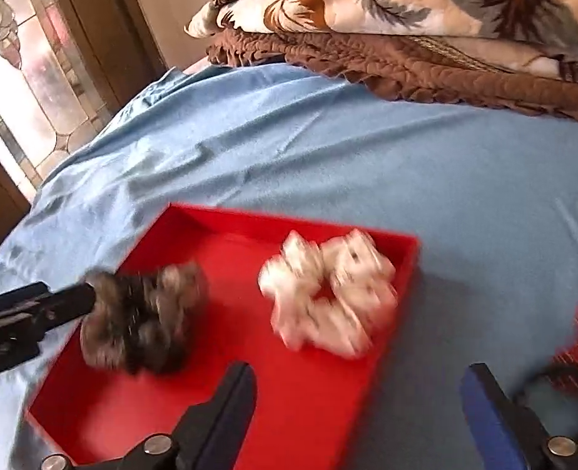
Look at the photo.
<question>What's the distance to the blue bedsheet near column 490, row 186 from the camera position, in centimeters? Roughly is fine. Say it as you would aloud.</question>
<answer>thirty centimetres</answer>
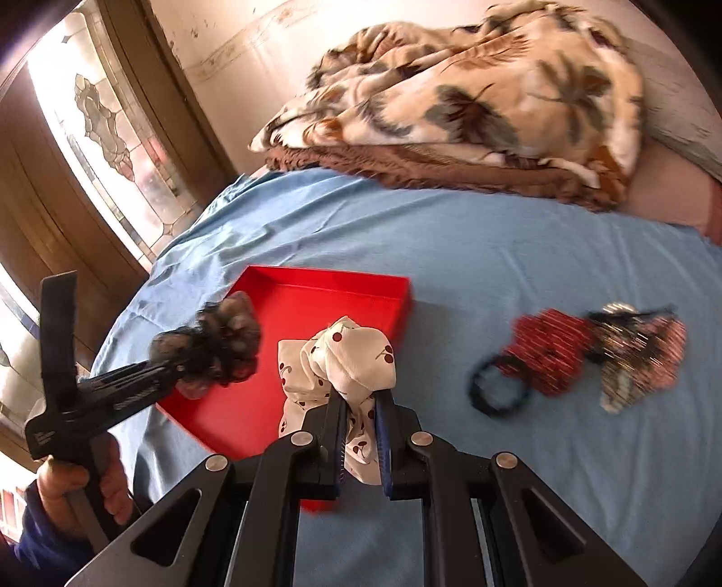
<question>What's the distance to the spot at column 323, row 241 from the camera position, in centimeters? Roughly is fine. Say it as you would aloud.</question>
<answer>forty-two centimetres</answer>
